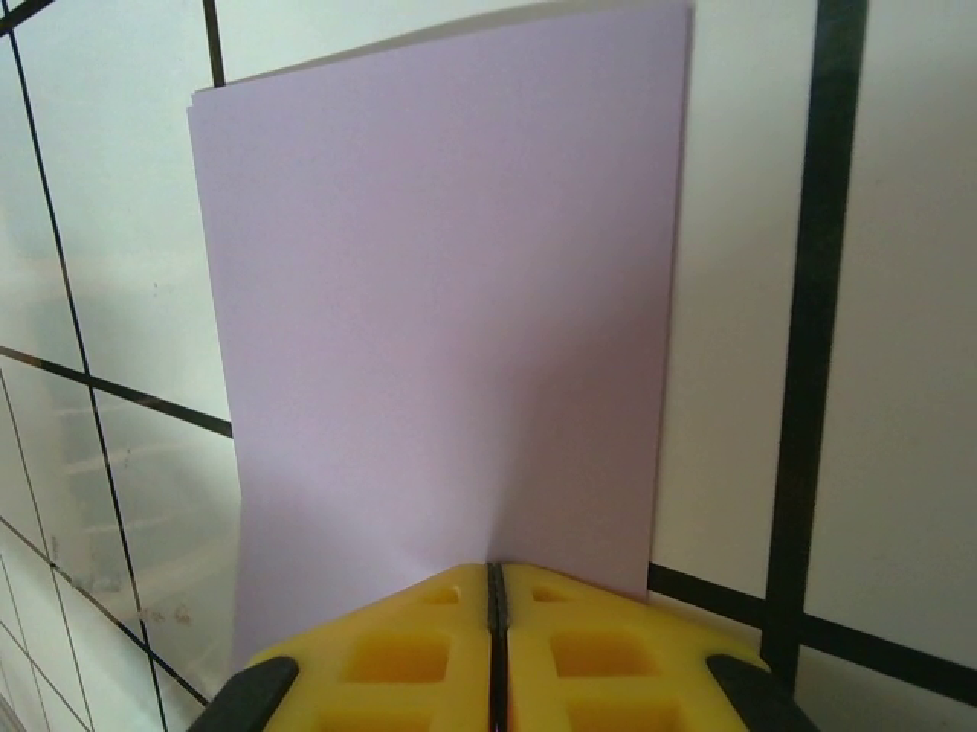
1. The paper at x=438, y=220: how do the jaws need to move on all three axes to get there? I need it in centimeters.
Left by 1 centimetre / up by 5 centimetres / forward by 2 centimetres
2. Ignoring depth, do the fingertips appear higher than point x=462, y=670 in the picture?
Yes
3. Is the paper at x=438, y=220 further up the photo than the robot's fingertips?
Yes
